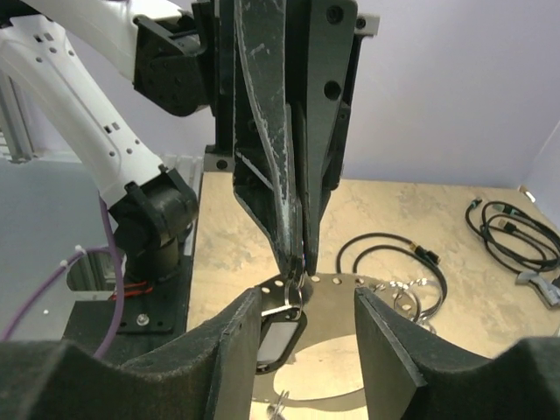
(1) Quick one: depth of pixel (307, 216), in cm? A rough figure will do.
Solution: 15 cm
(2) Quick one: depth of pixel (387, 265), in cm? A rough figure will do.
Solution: 59 cm
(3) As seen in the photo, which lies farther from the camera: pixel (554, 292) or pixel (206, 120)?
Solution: pixel (206, 120)
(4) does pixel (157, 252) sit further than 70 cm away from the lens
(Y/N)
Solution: N
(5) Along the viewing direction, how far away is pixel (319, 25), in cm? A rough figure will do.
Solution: 16 cm
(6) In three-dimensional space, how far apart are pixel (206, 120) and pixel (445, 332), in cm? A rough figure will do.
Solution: 54 cm
